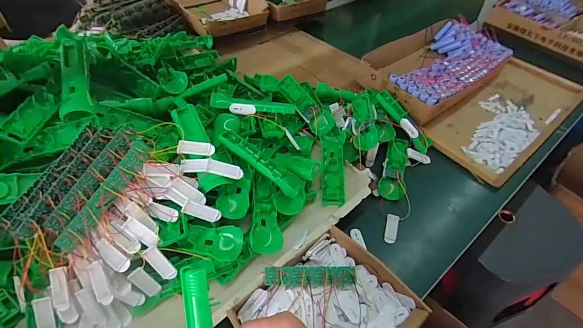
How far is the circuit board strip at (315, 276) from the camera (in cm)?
49.1
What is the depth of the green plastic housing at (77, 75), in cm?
55.3
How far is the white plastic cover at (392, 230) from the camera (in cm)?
61.7
